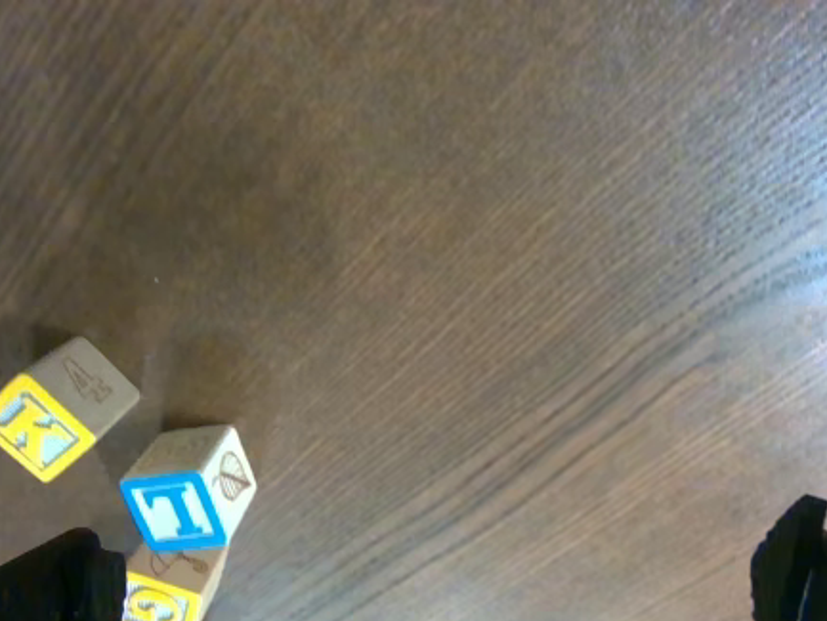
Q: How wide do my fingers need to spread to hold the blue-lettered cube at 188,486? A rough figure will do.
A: 4 centimetres.
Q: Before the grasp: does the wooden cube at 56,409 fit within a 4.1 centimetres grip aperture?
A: Yes.
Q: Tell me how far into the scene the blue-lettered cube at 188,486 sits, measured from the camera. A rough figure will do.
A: 20 centimetres.
